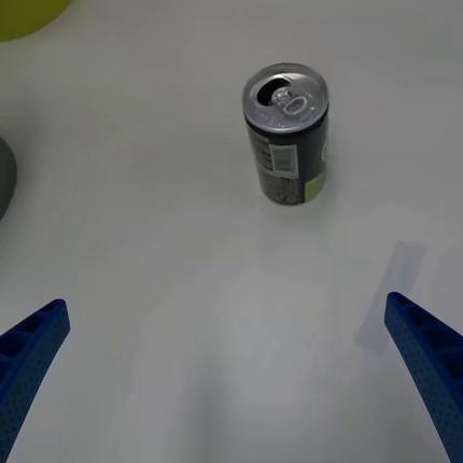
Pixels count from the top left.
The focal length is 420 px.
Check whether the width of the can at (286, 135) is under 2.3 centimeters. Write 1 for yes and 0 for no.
0
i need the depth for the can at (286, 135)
Around 24.3 centimeters.
